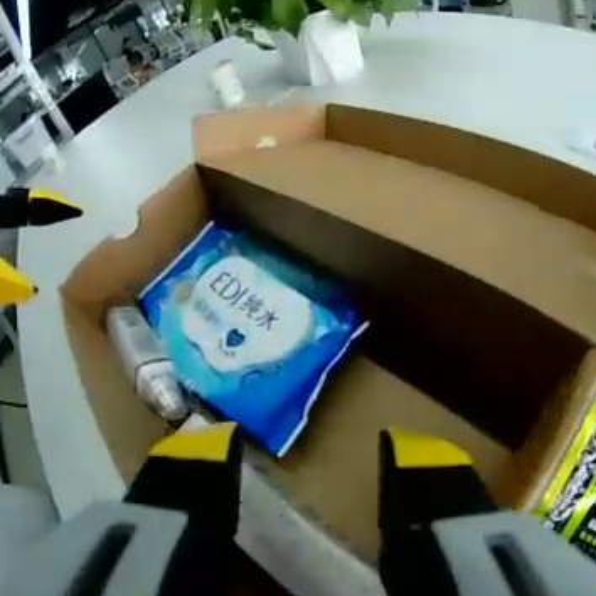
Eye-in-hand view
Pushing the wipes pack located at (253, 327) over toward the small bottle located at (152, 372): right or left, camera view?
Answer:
left
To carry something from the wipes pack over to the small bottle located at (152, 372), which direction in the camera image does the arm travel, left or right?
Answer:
left
